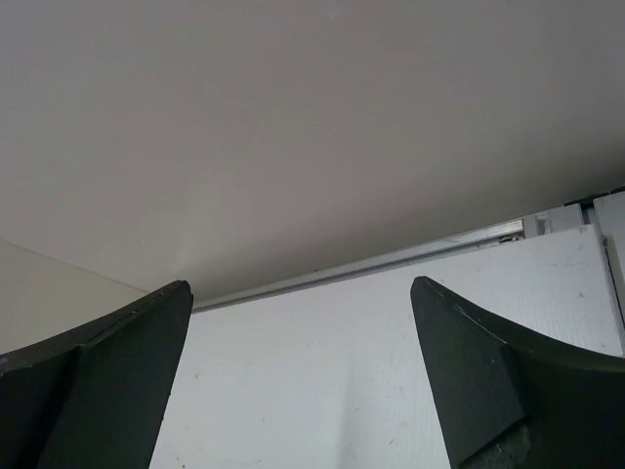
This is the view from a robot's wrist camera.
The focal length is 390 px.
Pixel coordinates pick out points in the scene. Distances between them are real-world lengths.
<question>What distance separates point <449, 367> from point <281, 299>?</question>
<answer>~13.1 in</answer>
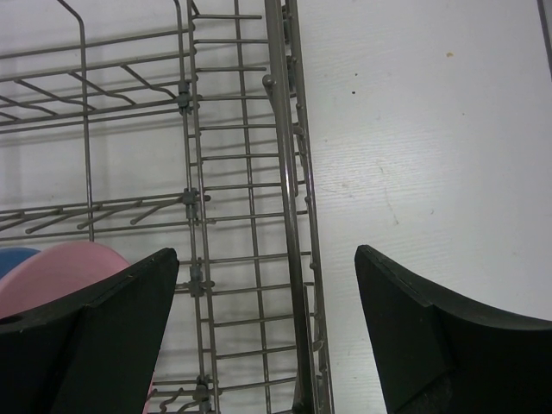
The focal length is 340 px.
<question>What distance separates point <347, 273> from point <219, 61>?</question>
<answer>~10.4 in</answer>
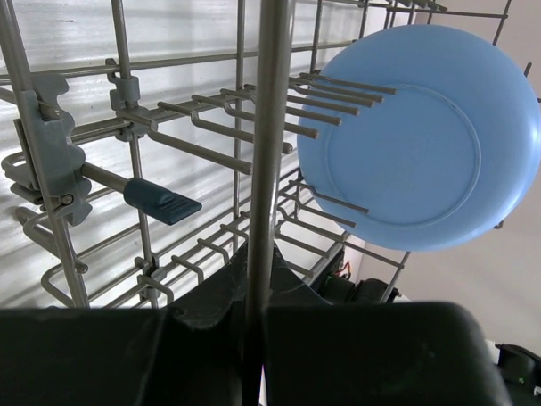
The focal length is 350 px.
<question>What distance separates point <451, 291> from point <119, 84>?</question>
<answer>~36.1 in</answer>
